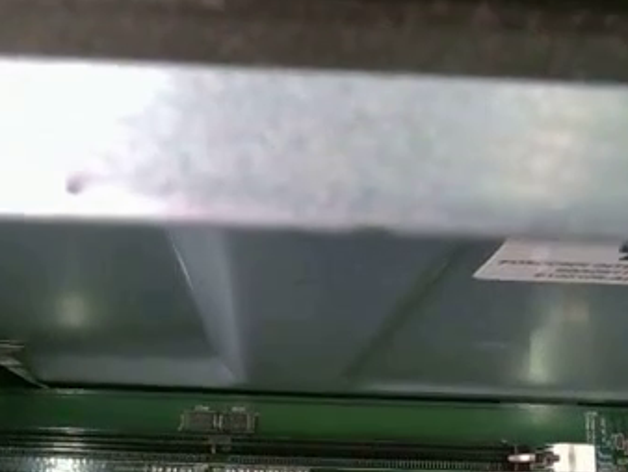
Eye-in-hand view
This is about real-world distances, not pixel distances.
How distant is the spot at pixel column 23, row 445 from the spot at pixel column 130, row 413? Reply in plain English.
Approximately 2.6cm.
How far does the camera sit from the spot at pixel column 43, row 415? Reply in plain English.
It's roughly 17.1cm from the lens.
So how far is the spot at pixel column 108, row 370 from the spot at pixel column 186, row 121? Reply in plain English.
Roughly 14.7cm.
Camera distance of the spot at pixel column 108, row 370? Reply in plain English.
16.7cm from the camera.
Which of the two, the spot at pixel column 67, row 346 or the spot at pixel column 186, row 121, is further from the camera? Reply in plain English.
The spot at pixel column 67, row 346, it's more distant.
